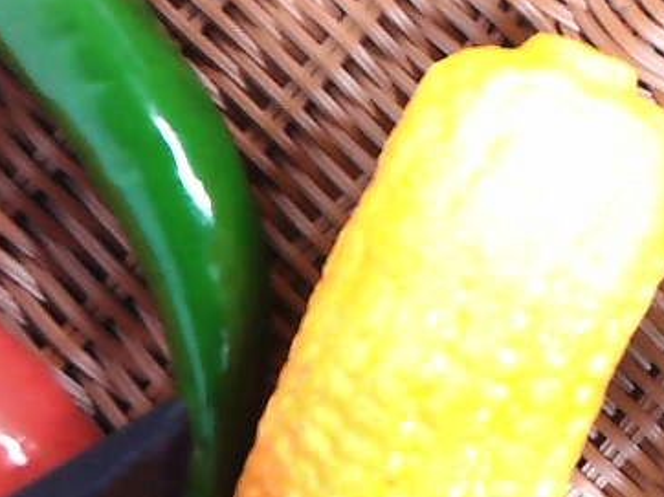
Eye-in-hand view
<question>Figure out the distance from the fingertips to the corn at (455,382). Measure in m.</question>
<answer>0.017</answer>
